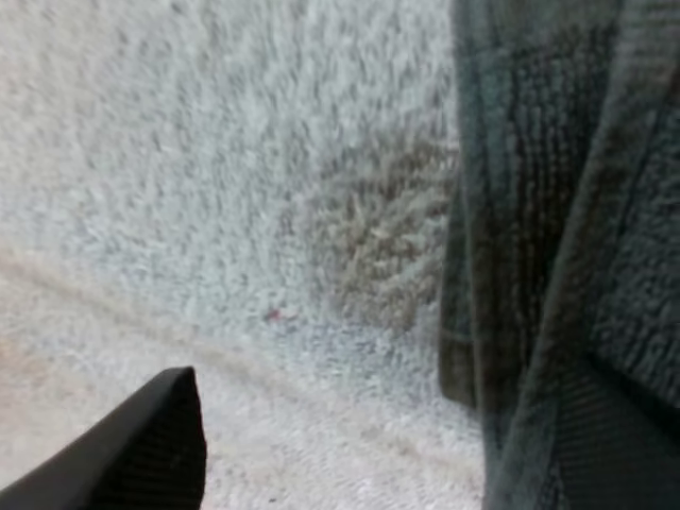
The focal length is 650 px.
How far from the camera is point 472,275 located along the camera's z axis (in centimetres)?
13.0

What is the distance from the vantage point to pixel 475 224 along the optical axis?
126 millimetres

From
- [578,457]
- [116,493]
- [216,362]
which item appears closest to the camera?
[116,493]

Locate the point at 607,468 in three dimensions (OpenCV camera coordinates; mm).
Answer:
(38, 30, 95)

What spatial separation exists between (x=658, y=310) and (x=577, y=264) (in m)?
0.017

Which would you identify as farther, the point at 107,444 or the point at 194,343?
the point at 194,343

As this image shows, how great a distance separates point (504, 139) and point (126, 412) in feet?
0.258

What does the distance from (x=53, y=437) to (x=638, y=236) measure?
0.699 ft

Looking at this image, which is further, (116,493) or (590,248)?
(590,248)

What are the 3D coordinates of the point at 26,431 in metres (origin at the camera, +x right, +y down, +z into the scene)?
(-0.122, 0.063, 0.247)

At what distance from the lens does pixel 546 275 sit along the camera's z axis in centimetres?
12.4

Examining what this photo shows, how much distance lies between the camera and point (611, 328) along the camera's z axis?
122 mm

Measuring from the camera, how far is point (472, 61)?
0.119 metres

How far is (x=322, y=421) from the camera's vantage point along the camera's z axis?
6.77 inches

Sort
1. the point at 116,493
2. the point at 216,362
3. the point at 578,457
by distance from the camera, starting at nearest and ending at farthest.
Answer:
1. the point at 116,493
2. the point at 578,457
3. the point at 216,362

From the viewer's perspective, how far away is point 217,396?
191 millimetres

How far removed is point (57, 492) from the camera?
70 millimetres

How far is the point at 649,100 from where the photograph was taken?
0.111 meters

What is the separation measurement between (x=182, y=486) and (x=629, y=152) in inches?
3.62

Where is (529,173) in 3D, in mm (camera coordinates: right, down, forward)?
(33, -17, 119)
